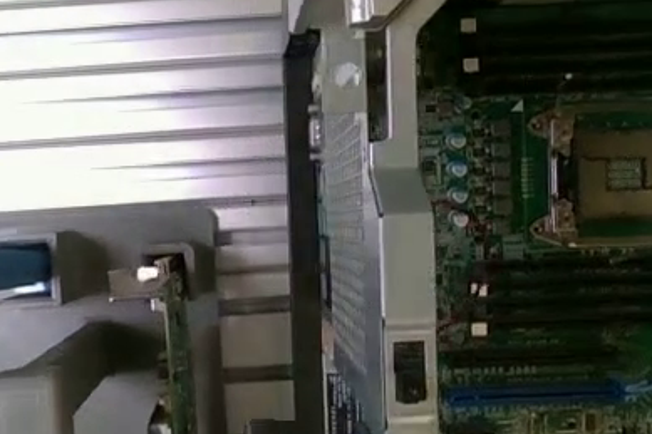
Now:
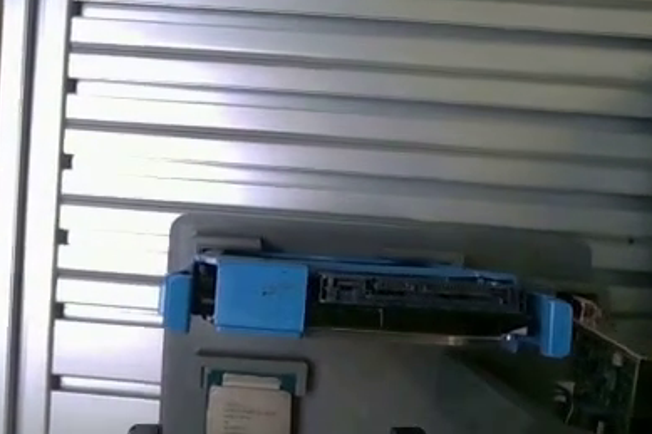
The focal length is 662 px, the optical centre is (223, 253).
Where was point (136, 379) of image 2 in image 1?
out of view
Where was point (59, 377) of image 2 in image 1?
out of view
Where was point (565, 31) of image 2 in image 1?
[161, 21]
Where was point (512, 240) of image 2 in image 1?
[141, 215]
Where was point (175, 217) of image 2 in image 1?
out of view
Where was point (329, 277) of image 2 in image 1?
out of view
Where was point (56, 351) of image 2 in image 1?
out of view
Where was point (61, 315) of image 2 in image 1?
out of view
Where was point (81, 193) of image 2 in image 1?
out of view
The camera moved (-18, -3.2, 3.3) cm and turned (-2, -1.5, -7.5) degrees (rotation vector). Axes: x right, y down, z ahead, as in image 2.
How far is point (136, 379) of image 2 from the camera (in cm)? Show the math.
Same point in image 1: out of view, so can't triangulate
Estimated depth: about 35.1 cm
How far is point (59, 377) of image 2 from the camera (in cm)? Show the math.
Same point in image 1: out of view, so can't triangulate
Estimated depth: about 35.7 cm
